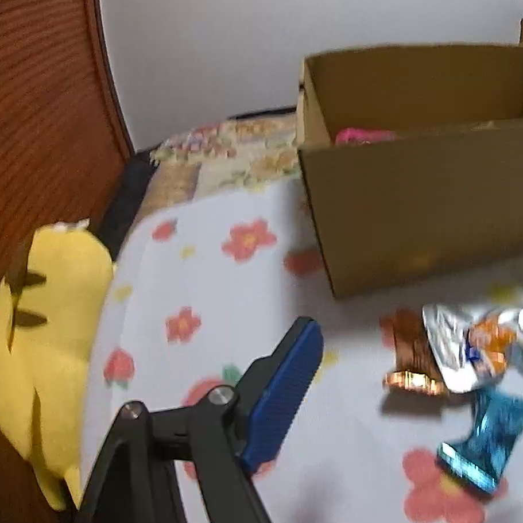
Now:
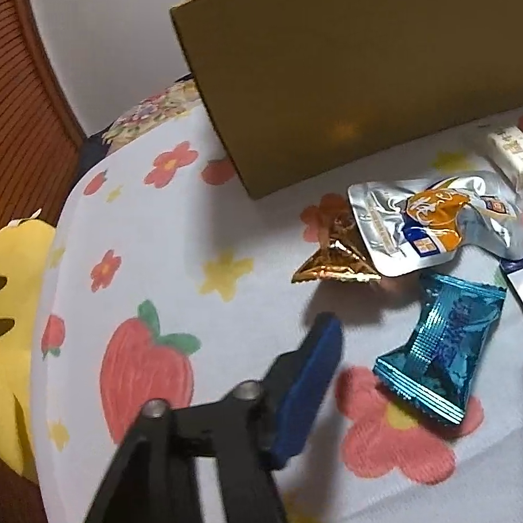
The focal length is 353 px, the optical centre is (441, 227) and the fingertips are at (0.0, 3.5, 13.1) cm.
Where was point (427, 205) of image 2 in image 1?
[484, 338]
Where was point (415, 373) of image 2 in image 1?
[468, 457]
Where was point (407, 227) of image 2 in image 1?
[468, 349]
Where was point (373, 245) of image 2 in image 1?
[442, 362]
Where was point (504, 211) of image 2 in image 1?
out of view
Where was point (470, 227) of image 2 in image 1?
[514, 355]
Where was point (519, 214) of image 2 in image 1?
out of view
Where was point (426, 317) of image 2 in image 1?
[480, 423]
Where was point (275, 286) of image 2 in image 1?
[356, 379]
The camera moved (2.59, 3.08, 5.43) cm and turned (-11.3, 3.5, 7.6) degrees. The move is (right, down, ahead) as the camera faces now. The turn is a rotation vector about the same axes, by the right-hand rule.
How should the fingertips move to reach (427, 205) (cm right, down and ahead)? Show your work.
In image 1: (484, 338)
Lens distortion: too large to triangulate
Depth by eye ≈ 16.1 cm
Right of the camera = (x − centre x) × depth / focal length = (427 − 441) × 16.1 / 353 = -0.6 cm
Down from the camera = (y − centre y) × depth / focal length = (205 − 227) × 16.1 / 353 = -1.0 cm
Offset = (right, down, depth) − fingertips = (-0.6, -1.0, 16.1) − (0.0, 3.5, 13.1) = (-0.6, -4.5, 3.0) cm
Between the fingers? no
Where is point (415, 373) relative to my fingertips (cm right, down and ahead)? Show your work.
In image 1: (468, 457)
Lens distortion: too large to triangulate
Depth by eye ≈ 11.3 cm
Right of the camera ≈ -0.9 cm
Down from the camera ≈ 5.0 cm
Offset = (right, down, depth) − fingertips = (-0.9, 5.0, 11.3) − (0.0, 3.5, 13.1) = (-0.9, 1.5, -1.8) cm
Between the fingers? yes
